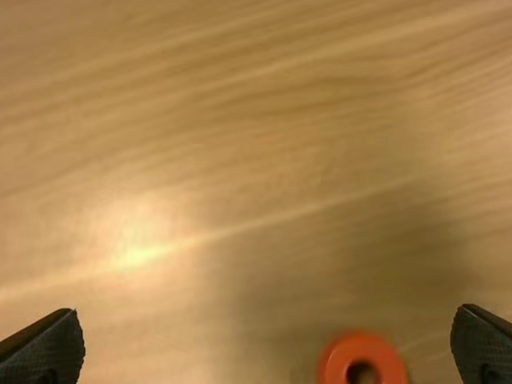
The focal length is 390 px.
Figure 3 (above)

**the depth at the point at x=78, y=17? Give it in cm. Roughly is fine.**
About 30 cm from the camera.

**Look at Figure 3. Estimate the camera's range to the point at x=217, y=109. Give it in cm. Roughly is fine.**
Its depth is about 26 cm.

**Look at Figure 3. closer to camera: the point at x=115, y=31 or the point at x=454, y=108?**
That would be the point at x=454, y=108.

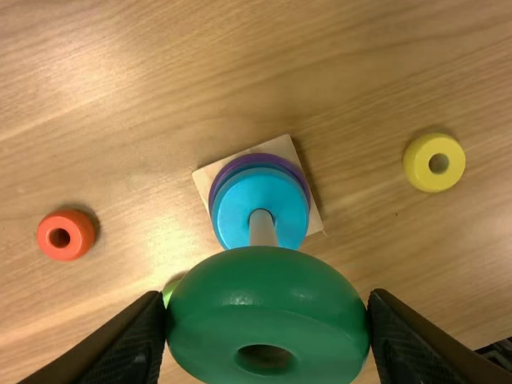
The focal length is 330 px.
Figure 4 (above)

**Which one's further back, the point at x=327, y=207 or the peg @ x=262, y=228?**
The point at x=327, y=207 lies farther out.

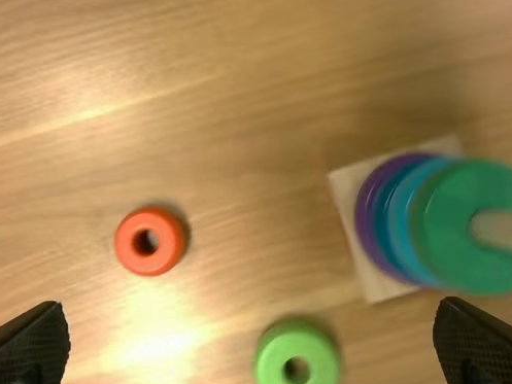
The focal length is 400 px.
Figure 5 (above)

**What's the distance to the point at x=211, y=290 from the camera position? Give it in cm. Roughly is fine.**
That's 27 cm.

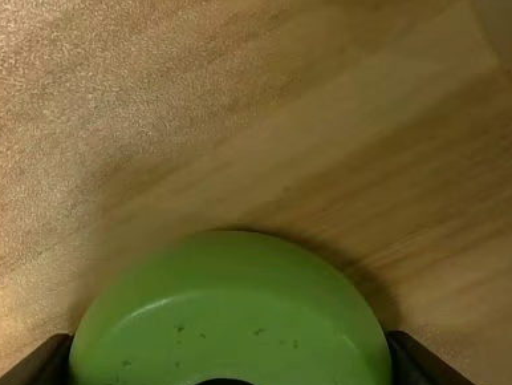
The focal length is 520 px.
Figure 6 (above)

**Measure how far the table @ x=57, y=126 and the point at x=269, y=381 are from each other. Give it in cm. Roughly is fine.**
5 cm or so.

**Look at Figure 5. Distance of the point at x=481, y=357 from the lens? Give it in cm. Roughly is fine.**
Looks like 7 cm.

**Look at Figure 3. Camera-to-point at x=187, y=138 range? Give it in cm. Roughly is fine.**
26 cm from the camera.

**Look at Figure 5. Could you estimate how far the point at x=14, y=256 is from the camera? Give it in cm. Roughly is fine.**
About 27 cm from the camera.

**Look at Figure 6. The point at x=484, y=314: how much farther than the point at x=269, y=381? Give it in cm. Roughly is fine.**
2 cm more distance.

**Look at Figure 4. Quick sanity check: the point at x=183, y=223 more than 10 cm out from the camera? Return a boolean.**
true

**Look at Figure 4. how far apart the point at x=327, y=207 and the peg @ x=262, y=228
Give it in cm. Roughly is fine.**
Just about 13 cm.

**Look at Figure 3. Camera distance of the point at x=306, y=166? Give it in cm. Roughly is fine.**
That's 24 cm.

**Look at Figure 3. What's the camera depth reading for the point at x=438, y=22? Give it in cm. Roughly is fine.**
28 cm, roughly.

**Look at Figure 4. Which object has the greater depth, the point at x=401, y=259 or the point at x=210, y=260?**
That's the point at x=401, y=259.

